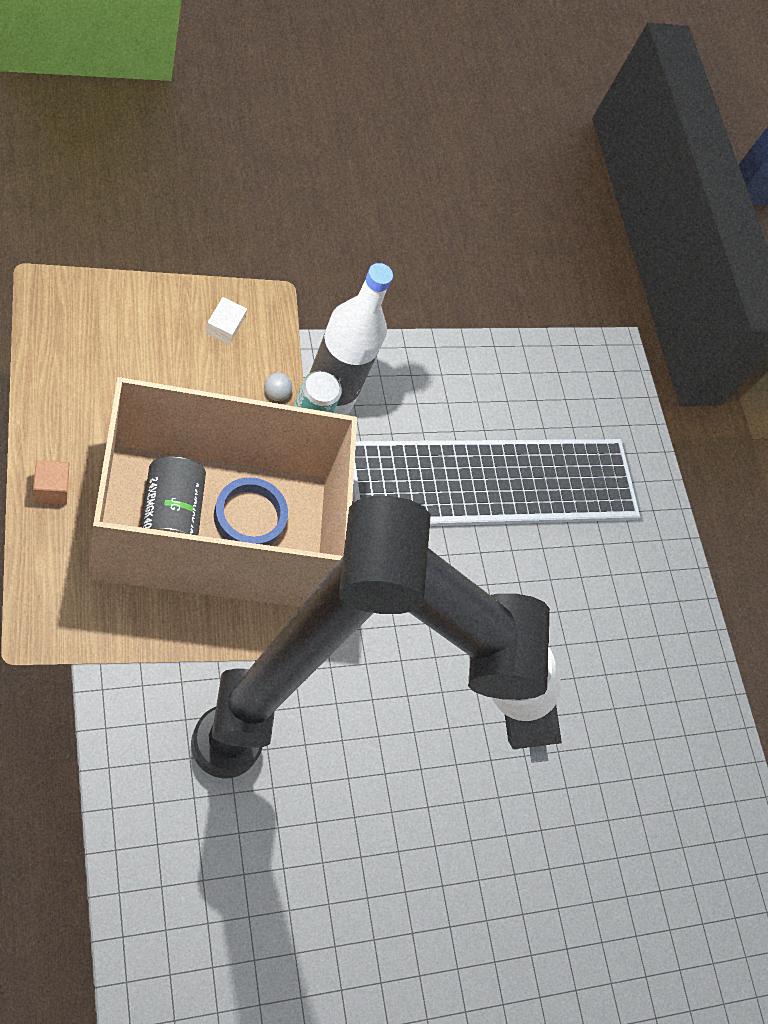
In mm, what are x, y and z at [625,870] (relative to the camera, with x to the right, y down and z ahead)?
(311, 462, 1511)

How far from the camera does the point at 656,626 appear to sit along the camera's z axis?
1673 mm

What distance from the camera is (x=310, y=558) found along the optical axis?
139.8 centimetres

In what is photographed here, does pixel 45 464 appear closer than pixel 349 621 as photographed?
No

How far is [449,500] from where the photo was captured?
165.2cm

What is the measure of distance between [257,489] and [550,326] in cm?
140.5

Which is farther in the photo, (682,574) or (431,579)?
(682,574)

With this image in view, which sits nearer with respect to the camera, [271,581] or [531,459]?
[271,581]

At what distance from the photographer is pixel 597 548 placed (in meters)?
1.702

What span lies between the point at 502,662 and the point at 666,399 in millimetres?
1986

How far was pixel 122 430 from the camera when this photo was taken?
1.532 m

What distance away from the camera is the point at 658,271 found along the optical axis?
285.0cm

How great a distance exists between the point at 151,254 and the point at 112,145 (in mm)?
308

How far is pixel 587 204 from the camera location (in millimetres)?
2997

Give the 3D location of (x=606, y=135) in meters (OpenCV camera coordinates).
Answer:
(0.581, -0.982, 3.056)

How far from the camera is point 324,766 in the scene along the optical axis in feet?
4.812

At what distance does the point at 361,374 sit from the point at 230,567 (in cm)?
33.0
